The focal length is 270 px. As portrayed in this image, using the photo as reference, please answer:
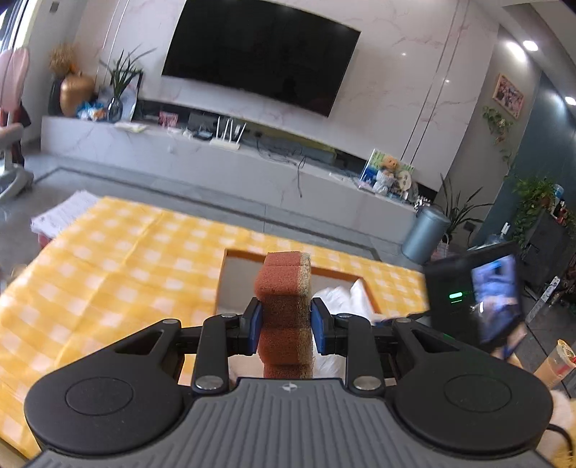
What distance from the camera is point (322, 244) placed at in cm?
151.8

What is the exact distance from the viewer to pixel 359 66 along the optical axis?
1.446m

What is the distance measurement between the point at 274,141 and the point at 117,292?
5.156ft

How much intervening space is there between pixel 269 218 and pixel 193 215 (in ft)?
1.462

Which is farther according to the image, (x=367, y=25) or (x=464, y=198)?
(x=464, y=198)

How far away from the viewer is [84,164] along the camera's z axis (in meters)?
1.379

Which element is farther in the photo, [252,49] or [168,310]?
[252,49]

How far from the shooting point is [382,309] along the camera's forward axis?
1.687ft

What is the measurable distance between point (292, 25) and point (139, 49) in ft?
3.380

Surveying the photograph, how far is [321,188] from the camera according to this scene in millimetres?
1652

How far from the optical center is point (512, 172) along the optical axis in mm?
1791

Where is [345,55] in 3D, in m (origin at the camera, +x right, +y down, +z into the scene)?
(0.343, -1.125, 1.331)

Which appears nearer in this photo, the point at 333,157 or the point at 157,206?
the point at 157,206

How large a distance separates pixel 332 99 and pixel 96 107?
1596 mm

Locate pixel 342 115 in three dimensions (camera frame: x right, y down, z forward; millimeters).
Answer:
(350, -825, 1625)

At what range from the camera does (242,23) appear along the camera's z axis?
119.9cm

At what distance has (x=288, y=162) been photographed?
163.4cm

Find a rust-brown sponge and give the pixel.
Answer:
(284, 288)
